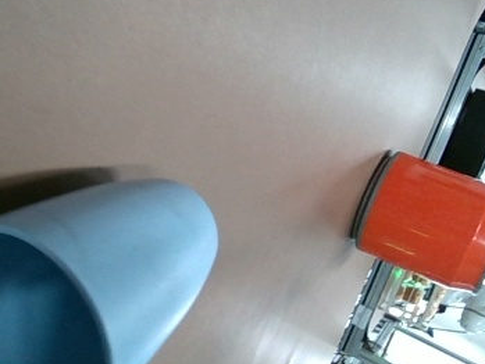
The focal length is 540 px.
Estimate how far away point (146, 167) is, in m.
0.28
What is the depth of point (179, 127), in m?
0.29
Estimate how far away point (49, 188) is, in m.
0.22
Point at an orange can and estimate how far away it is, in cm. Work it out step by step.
Position in the image: (428, 218)
Opposite edges: (411, 270), (452, 171)
Apparent size = √((452 - 411)² + (270 - 171)²) = 107 px
Physical size ≈ 16.8 cm
Distance from the camera = focal length × physical size / apparent size = 540 × 16.8 / 107 = 84.8 cm
